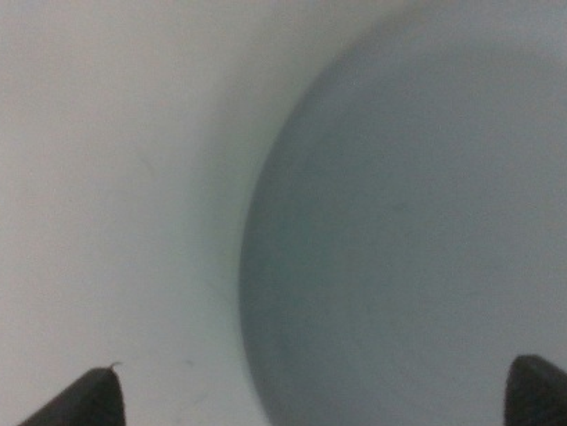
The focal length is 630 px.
Query: How far must I translate sideways so my jaws align with the grey bowl near column 473, row 250? [centimeters] Return JSON. Count right as positive.
Result: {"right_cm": 6}
Query: how much further forward from the jaw tips to the grey bowl near column 473, row 250
[centimeters] Return JSON.
Result: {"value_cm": 11}
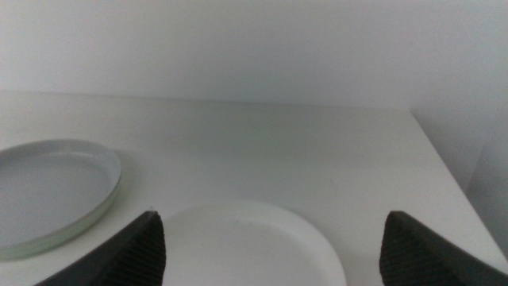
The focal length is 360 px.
Query: How far must I translate sideways so my jaws align with the grey bowl near column 51, row 191? [centimeters] Return JSON. Positive means right.
Result: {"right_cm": -23}
Query: how much further forward from the jaw tips to the grey bowl near column 51, row 191
[centimeters] Return JSON.
Result: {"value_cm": 26}
